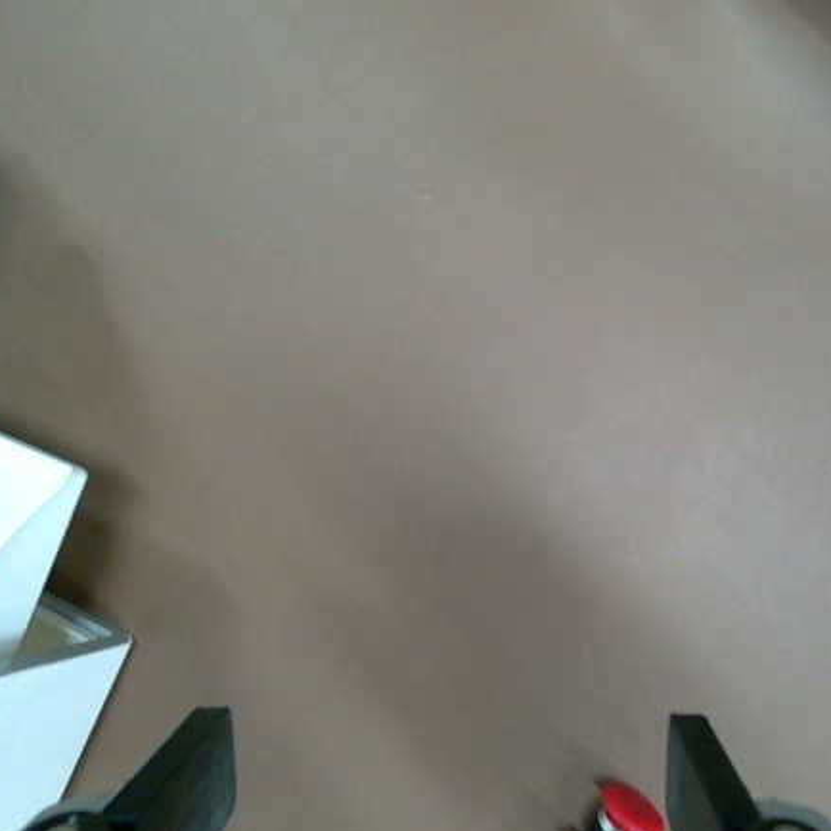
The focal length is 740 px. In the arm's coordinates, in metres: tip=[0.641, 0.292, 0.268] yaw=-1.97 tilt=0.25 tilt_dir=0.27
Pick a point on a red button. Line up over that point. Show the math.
Red button: pixel (630, 812)
Going straight down, the gripper lands at: (556, 601)
Offset right in the image ≈ 0.039 m
Offset up in the image ≈ -0.108 m
Image right, in the arm's axes = (cos(yaw), sin(yaw)) = (cos(-1.97), sin(-1.97)) = (-0.389, -0.921)
Image up, in the arm's axes = (-sin(yaw), cos(yaw)) = (0.921, -0.389)
Move = offset right × image right + offset up × image up = 0.039 × (-0.389, -0.921) + (-0.108) × (0.921, -0.389) = (-0.115, 0.006) m
New position = tip + move = (0.641, 0.292) + (-0.115, 0.006) = (0.526, 0.298) m
Distance to move = √((-0.115)² + 0.006²) = 0.115 m
Lined up to begin with (within 0.02 m)? 0.115 ≥ 0.02, so no
